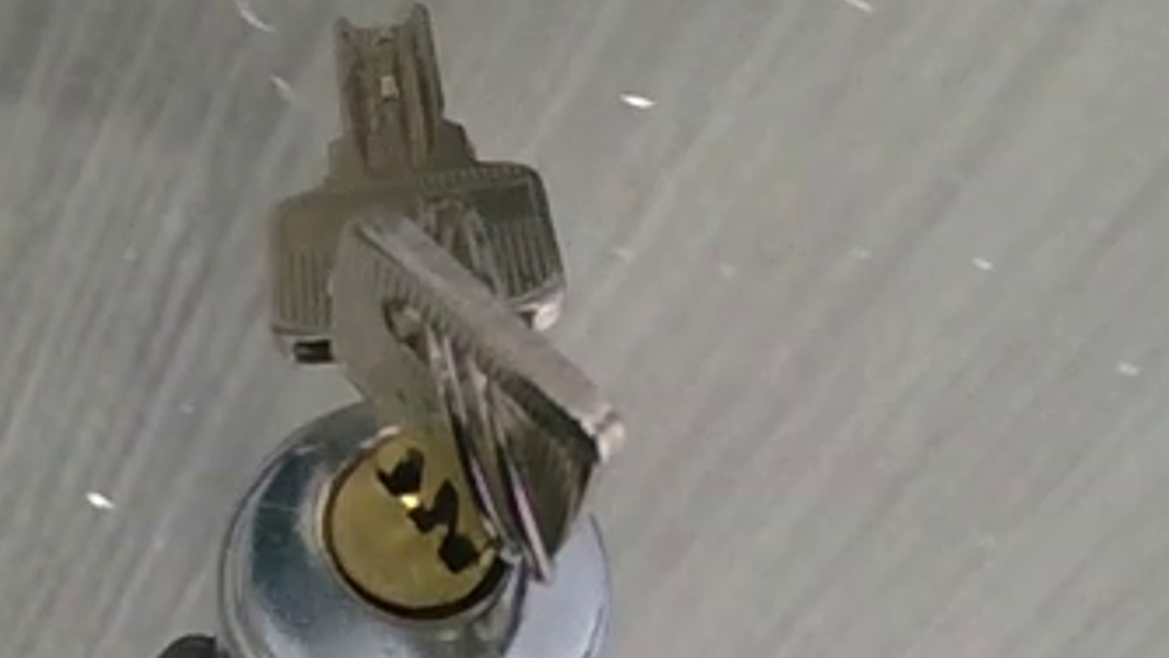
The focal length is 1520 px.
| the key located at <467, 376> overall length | 0.024 meters. |
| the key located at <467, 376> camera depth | 0.101 meters. |
